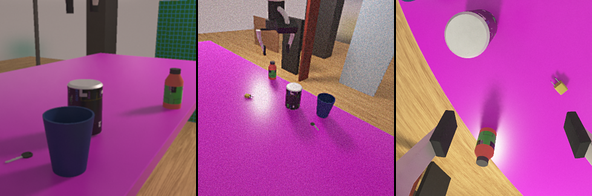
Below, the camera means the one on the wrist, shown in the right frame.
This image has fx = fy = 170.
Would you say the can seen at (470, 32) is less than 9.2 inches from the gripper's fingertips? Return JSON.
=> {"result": true}
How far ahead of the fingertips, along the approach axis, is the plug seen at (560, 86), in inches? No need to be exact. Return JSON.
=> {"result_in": 9}
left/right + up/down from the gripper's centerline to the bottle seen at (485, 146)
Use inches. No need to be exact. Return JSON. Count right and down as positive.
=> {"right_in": -3, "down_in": 9}
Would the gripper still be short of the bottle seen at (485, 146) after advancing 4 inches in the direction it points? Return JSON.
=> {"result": true}
